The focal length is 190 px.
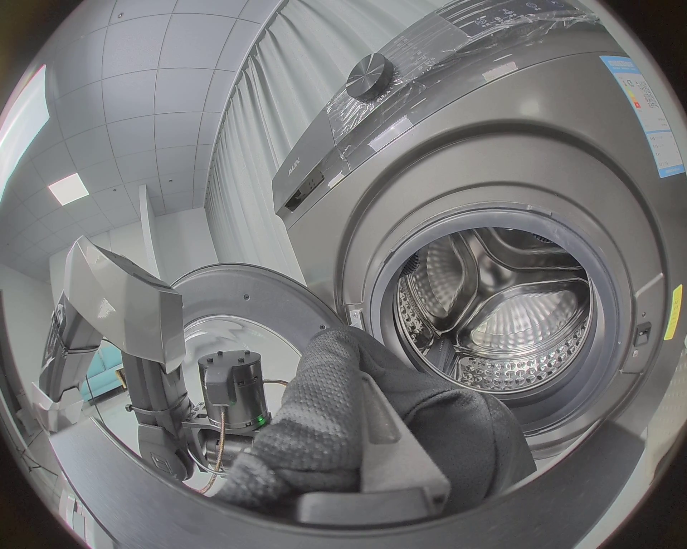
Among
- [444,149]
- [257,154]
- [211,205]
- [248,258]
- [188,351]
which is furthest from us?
[211,205]

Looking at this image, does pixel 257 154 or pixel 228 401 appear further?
pixel 257 154

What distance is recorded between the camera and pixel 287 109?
37.05 inches

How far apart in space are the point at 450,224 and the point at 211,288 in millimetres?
353

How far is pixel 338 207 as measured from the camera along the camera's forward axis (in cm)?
25.8

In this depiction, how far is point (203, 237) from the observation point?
3.41 meters

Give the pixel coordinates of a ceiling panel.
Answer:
(67,188)

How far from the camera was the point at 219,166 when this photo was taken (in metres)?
2.23

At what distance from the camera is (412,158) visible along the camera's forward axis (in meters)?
0.17

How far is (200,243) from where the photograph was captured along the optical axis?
3.36 meters

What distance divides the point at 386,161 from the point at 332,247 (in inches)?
6.09

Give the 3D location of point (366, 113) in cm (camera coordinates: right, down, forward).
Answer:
(2.5, -17.9, 16.6)

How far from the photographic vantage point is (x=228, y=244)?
2.65 meters

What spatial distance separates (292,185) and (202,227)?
4.44m

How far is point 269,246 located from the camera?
1.58 meters

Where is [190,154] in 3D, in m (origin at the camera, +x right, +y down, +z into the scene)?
(-2.399, -1.863, 2.058)

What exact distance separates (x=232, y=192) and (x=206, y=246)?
2.17 meters

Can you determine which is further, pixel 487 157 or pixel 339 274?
pixel 339 274
